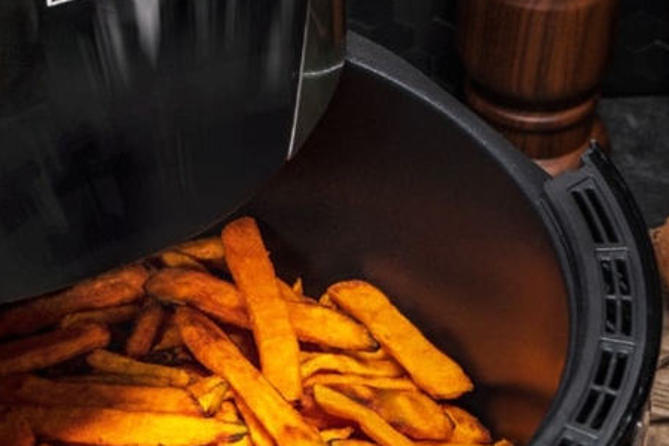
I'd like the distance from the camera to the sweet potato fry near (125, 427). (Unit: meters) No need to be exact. Estimated at 0.96 meters.
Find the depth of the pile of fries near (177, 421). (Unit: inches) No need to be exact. Its depth is about 38 inches.
